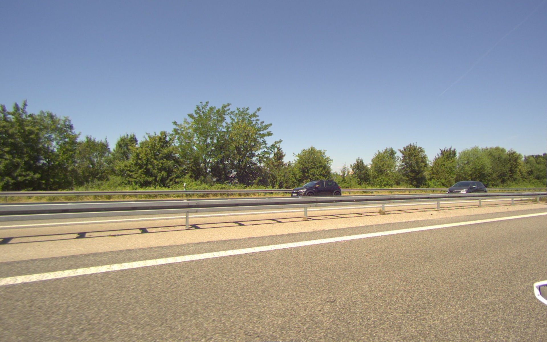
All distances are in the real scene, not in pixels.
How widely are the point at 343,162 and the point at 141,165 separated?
1030 inches

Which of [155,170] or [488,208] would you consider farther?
[155,170]

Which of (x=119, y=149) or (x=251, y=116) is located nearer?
(x=119, y=149)

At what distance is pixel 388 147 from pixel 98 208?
55.4 metres

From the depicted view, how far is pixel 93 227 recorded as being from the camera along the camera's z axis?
24.3 feet

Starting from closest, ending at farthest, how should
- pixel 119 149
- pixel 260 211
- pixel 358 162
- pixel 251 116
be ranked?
pixel 260 211 → pixel 119 149 → pixel 251 116 → pixel 358 162

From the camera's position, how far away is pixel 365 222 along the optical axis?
8653 mm

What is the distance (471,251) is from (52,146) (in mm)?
31446

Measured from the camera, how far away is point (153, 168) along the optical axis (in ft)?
94.5

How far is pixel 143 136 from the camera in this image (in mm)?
28437

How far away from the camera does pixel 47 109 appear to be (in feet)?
81.2

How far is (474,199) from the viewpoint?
18496 millimetres

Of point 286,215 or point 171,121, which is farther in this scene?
point 171,121

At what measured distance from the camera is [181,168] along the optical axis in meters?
30.4

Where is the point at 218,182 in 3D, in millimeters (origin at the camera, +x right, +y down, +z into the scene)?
(-5865, 923, 29055)

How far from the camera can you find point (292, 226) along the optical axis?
7926mm

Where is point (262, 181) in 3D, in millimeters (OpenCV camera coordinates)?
(-1548, 1056, 34249)

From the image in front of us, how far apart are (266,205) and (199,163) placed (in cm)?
2393

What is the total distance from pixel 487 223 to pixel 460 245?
3928mm

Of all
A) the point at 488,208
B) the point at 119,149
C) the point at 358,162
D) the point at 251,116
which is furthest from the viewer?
the point at 358,162

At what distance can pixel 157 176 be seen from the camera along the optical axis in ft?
88.5

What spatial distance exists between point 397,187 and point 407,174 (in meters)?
9.22

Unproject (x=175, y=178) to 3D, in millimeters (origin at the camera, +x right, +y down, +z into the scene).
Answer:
(-10207, 518, 28440)
